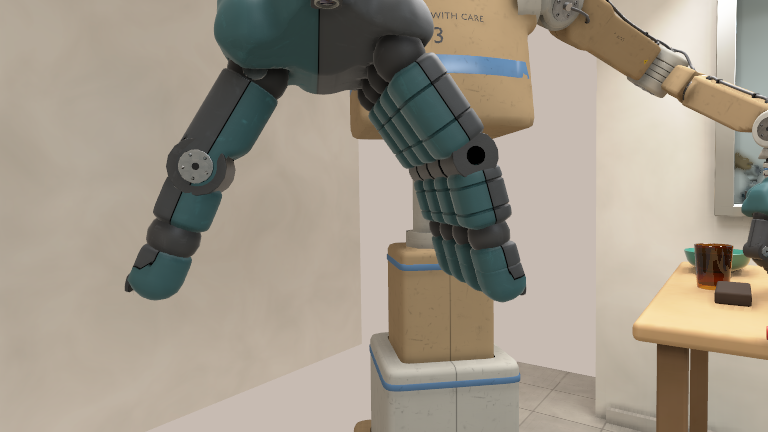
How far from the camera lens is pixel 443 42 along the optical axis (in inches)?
33.34

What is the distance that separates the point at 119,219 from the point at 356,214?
1.528 m

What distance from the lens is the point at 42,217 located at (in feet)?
5.742

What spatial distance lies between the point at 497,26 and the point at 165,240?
79.4cm

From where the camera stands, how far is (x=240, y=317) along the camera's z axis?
2.458 meters

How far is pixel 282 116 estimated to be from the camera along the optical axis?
266.9 cm

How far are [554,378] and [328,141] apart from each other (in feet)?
6.205

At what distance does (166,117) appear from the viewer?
83.70 inches

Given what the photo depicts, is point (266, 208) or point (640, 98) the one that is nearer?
point (640, 98)

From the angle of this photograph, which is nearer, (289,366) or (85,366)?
(85,366)

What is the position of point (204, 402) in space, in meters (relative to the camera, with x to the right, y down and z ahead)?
(-0.863, 0.897, 2.296)

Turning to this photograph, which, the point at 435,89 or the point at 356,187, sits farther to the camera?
the point at 356,187

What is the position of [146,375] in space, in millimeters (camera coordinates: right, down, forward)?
(-1028, 690, 2067)

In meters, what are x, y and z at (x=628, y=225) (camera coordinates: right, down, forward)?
(1.040, 0.040, 2.031)

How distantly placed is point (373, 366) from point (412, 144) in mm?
819

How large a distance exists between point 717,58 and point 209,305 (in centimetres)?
237.6

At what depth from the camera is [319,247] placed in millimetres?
2919

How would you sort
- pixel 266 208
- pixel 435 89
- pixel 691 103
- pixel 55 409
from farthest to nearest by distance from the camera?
pixel 266 208 > pixel 55 409 > pixel 691 103 > pixel 435 89

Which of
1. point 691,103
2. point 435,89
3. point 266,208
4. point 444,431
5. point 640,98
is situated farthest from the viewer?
point 266,208

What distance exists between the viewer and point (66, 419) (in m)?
1.821

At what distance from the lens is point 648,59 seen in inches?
42.42

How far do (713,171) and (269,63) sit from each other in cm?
208.0

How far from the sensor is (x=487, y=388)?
0.869m
